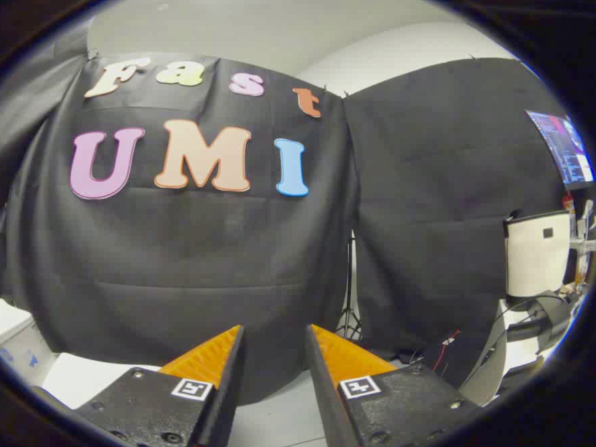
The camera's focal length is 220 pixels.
Query: Please report the distance between the lens and the tripod near (349, 312). No need to be exact.
Result: 947 millimetres
Query: Depth of the black cloth wall near (182, 265) from the viewer? No need to be exact.
Result: 576 millimetres
Query: Is the separation between pixel (246, 300) and the camera under 300 millimetres? Reply YES or NO.
Result: NO
Query: Please give distance of the tripod near (349, 312) from the black cloth wall near (182, 265). No need to be exact.
Result: 787 millimetres
Query: is the camera less than 1000 millimetres away from pixel (251, 158)
Reply YES or NO.
Result: YES
